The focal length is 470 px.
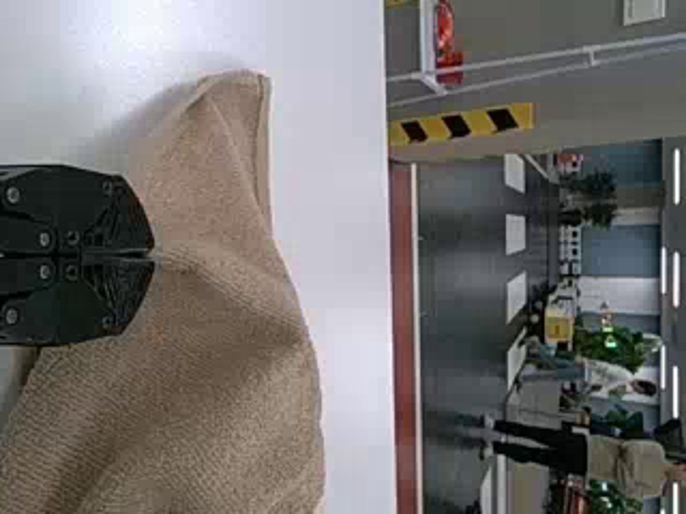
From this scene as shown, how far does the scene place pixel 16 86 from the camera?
0.673ft

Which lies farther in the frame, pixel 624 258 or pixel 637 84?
pixel 624 258

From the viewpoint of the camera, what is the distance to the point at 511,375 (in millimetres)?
6797

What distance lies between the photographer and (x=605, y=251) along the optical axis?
13.853m

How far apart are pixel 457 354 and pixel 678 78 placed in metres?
2.905

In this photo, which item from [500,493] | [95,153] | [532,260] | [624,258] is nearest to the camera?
[95,153]

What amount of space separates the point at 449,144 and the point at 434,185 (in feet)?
3.644

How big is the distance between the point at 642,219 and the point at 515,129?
13697mm

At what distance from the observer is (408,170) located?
298.9cm

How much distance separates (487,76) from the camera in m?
1.891

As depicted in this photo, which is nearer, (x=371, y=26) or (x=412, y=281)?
(x=371, y=26)

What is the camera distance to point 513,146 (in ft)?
7.978

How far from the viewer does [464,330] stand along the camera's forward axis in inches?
172.36

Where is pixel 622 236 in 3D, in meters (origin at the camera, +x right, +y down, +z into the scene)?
(7.871, -0.579, 13.633)

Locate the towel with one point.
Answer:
[217, 354]

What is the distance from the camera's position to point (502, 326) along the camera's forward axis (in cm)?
615.3

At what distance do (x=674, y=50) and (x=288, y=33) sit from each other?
1.794m

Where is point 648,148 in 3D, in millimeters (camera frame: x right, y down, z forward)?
(8168, -2912, 12972)
